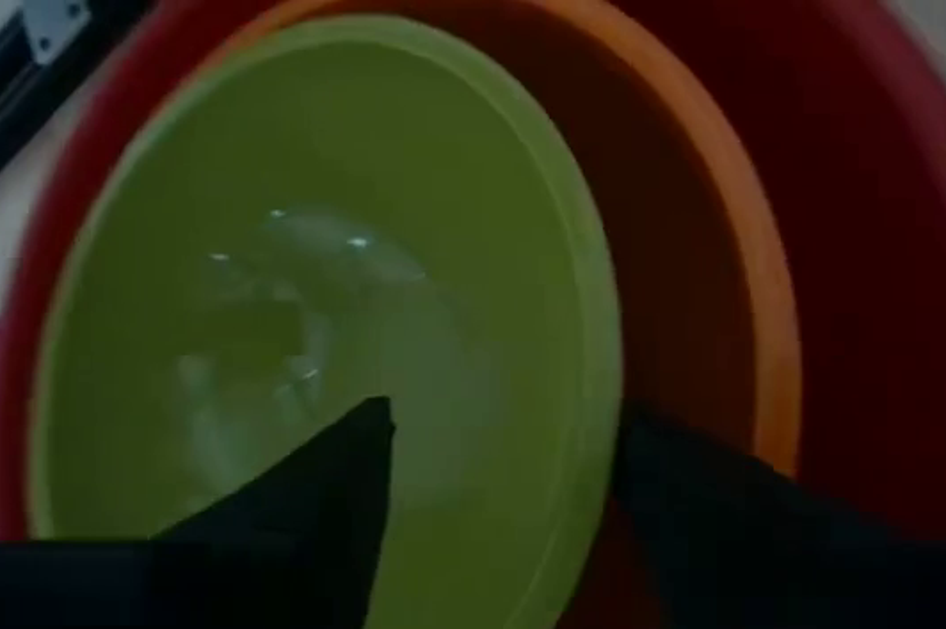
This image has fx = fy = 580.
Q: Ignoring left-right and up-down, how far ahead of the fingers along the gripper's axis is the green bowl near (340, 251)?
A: 9.1 centimeters.
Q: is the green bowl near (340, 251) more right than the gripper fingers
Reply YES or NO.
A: NO.
